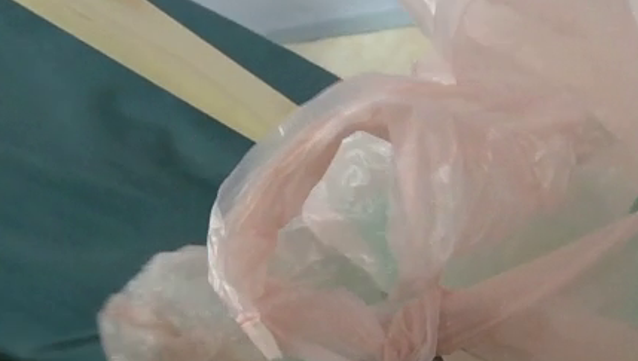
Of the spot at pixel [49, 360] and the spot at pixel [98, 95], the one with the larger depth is the spot at pixel [49, 360].
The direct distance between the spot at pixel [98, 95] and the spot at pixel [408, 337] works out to fourteen inches.
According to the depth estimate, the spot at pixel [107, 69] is seventeen inches from the camera.
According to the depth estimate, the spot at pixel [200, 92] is eleven inches from the camera.
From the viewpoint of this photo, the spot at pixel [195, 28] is seventeen inches away.
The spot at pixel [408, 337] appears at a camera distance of five inches.
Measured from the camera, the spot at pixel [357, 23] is twenty-eight inches away.
